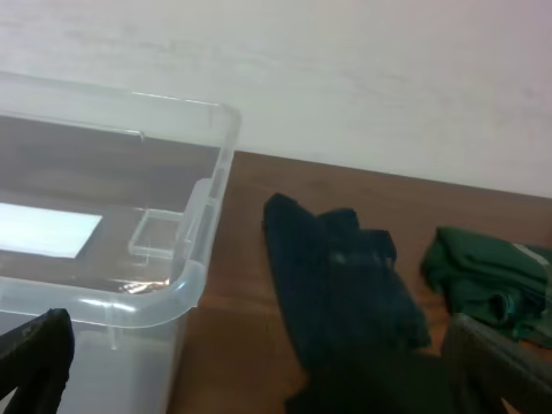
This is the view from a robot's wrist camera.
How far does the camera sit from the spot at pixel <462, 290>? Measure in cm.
That's 35.8 centimeters.
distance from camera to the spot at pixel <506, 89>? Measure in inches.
The camera is 22.4 inches from the spot at pixel <506, 89>.
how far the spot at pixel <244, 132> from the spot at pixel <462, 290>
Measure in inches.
15.0 inches or so.
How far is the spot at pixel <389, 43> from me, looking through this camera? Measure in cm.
Maybe 52.7 centimeters.
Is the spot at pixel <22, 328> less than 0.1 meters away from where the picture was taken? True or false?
true
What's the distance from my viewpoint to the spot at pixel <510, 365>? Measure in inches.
2.8 inches.
